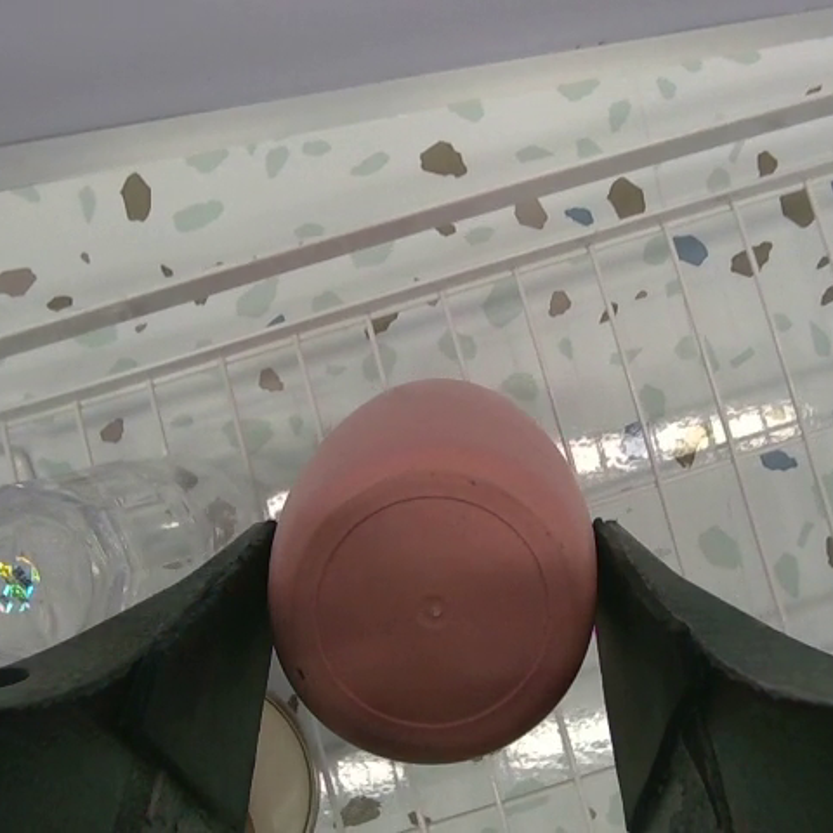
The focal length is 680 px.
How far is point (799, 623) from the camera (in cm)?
26.5
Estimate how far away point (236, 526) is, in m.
0.267
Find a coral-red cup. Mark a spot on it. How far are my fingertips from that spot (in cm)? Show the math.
Where the fingertips would meet: pixel (443, 533), depth: about 14.8 cm
Coral-red cup: pixel (432, 568), depth: about 10.8 cm
Forward = object depth - fingertip depth = 10.8 - 14.8 = -4.0 cm
Right of the fingertips: about 0.0 cm
Down from the fingertips: about -0.1 cm
Straight-line distance = sqrt(forward^2 + right^2 + down^2) = sqrt((-4.0)^2 + 0.0^2 + (-0.1)^2) = 4.0 cm
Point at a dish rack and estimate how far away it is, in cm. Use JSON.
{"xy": [766, 360], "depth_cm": 27.3}
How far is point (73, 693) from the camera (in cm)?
6.5
